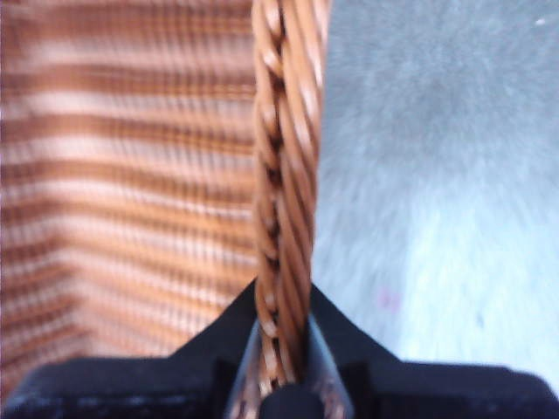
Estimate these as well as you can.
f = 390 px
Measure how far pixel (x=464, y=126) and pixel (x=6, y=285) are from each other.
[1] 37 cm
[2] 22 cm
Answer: [2]
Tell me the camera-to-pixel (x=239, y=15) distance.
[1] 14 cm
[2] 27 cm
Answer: [1]
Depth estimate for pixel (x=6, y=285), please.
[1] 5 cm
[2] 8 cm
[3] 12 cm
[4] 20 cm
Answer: [4]
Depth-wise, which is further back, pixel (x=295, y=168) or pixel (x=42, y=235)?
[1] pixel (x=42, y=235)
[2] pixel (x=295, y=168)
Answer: [1]
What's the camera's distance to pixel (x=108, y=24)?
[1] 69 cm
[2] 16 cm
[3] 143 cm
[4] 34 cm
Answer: [2]
